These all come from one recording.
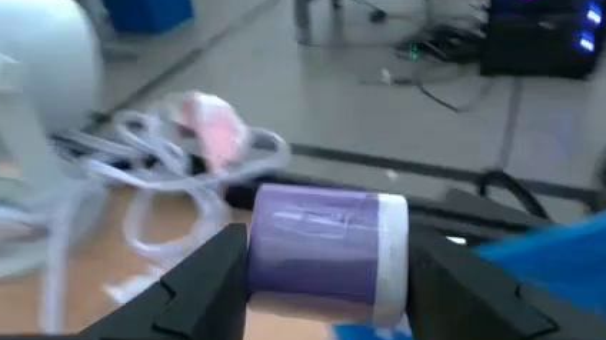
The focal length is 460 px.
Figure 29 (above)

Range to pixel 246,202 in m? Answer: 0.28 metres.
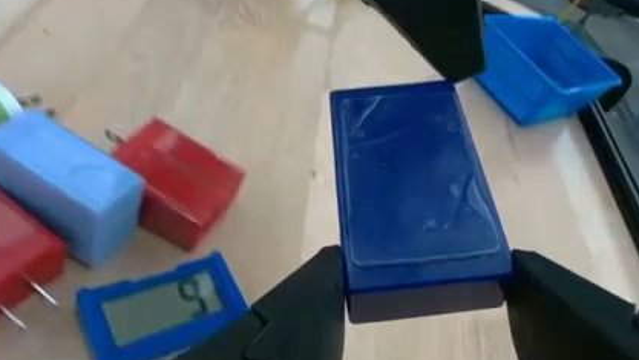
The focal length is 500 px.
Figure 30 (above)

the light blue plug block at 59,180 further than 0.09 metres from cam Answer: Yes.
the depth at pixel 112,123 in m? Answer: 0.29 metres.
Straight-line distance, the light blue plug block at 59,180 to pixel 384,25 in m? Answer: 0.37 metres.
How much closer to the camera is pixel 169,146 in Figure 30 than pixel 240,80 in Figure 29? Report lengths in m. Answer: 2.11 metres.
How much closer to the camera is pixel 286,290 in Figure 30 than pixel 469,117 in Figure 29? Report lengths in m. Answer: 1.78 metres.
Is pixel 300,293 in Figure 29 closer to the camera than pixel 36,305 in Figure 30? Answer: Yes.
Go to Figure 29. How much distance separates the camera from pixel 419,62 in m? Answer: 2.30 metres.
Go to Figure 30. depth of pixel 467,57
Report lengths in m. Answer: 0.13 metres.
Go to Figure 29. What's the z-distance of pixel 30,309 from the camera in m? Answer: 0.24 metres.
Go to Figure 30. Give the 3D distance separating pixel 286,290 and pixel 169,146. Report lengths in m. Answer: 0.19 metres.
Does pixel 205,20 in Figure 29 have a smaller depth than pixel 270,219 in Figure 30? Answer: No.
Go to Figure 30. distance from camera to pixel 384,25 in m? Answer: 0.50 metres.
